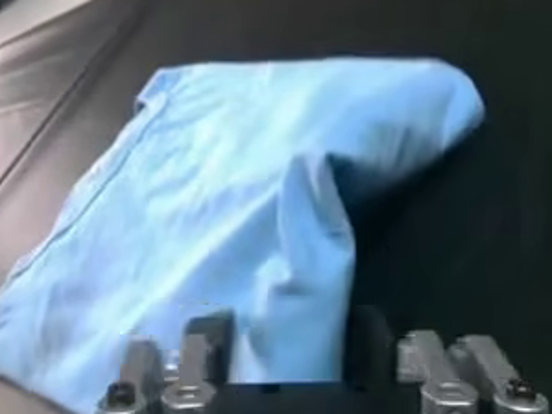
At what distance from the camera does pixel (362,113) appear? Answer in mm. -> Pixel (362,113) sits about 264 mm away.
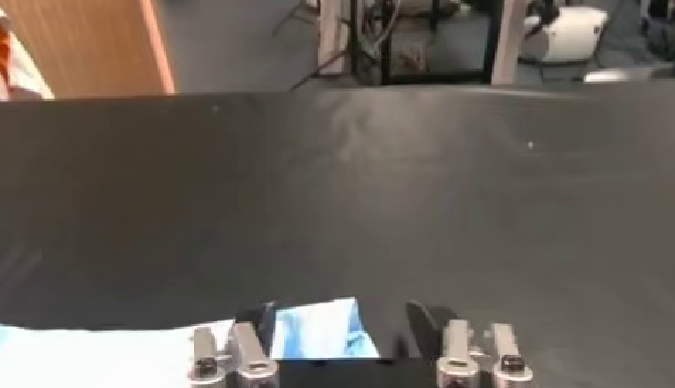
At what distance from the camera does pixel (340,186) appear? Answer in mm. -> Pixel (340,186) sits about 342 mm away.
